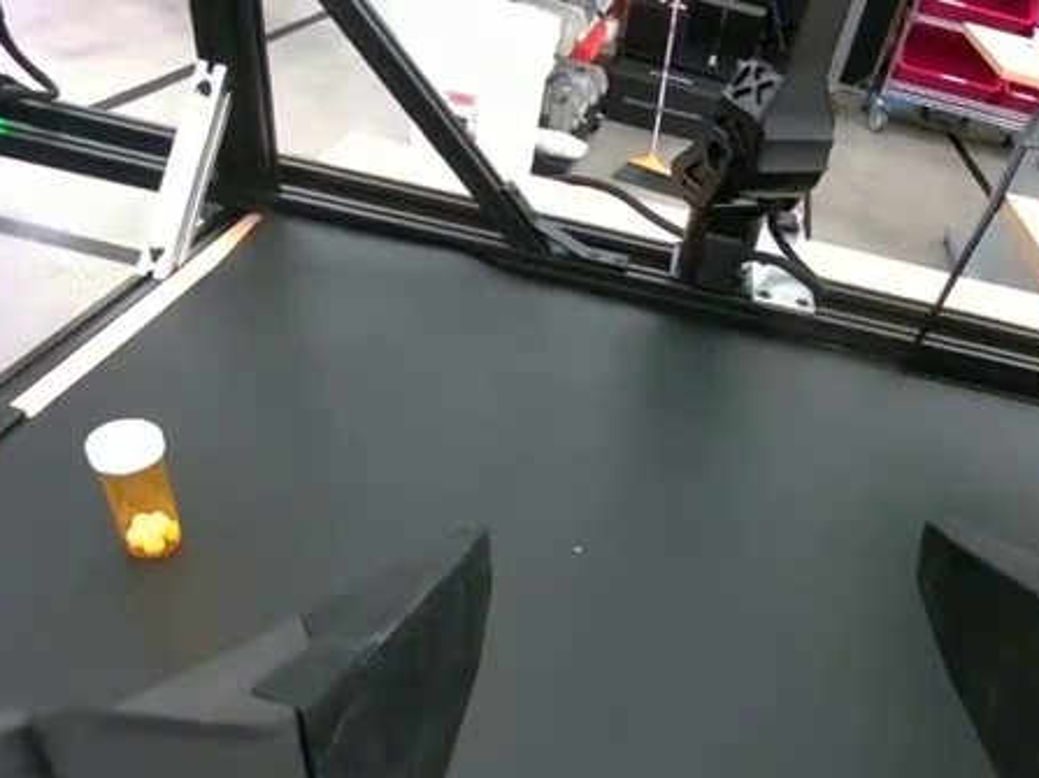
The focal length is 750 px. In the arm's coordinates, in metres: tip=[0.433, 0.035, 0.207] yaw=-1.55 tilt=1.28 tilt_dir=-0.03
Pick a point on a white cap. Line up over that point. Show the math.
White cap: at (124, 442)
Going straight down, the gripper lands: below the image
Gap right in the image ≈ -0.195 m
Gap up in the image ≈ 0.157 m
Image right, in the arm's axes = (cos(yaw), sin(yaw)) = (cos(-1.55), sin(-1.55)) = (0.021, -1.000)
Image up, in the arm's axes = (-sin(yaw), cos(yaw)) = (1.000, 0.021)
Move = gap right · image right + gap up · image up = -0.195 · (0.021, -1.000) + 0.157 · (1.000, 0.021) = (0.153, 0.198) m
New position = tip + move = (0.433, 0.035) + (0.153, 0.198) = (0.586, 0.233) m
Length of the move = √(0.153² + 0.198²) = 0.250 m
Lined up already (within 0.02 m)? 0.250 ≥ 0.02, so no
